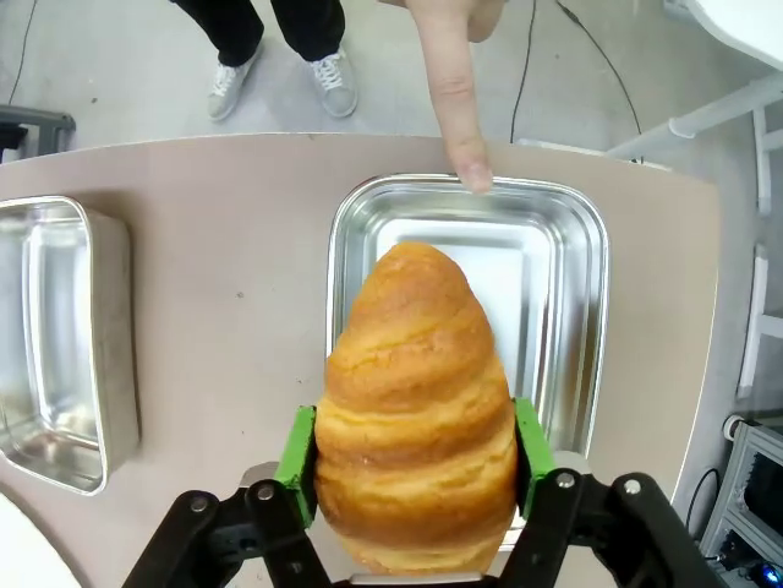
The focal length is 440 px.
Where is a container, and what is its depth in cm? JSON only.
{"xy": [69, 422], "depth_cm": 27.1}
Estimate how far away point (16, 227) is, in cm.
22.4
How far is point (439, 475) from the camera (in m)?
0.111
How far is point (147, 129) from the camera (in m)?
1.110
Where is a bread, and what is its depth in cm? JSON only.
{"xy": [417, 462], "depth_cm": 11.2}
